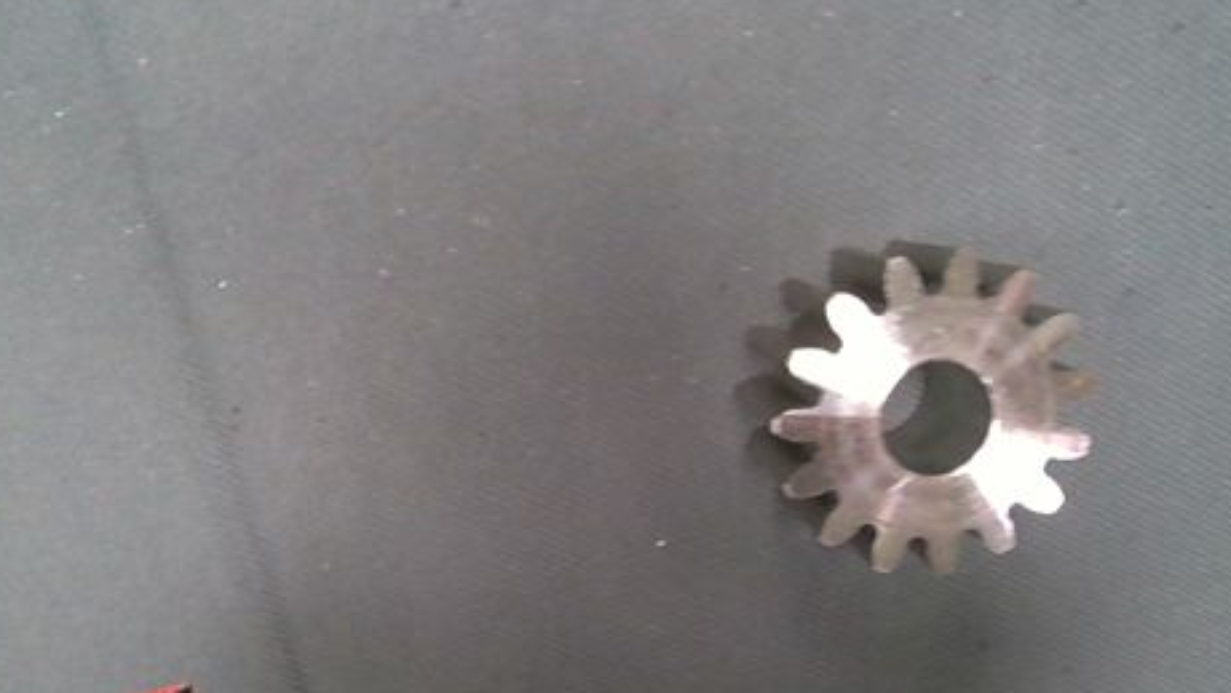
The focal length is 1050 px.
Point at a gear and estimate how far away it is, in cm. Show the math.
Location: (924, 501)
Edge pixels: (916, 269), (941, 570)
Size in the image = sqrt((941 - 916)^2 + (570 - 269)^2) = 302 px
Physical size ≈ 4.6 cm
Distance from the camera = focal length * physical size / size in the image = 1050 * 4.6 / 302 = 16.0 cm
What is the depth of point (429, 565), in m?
0.162
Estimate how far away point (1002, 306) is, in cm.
15.2
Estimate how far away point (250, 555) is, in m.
0.159
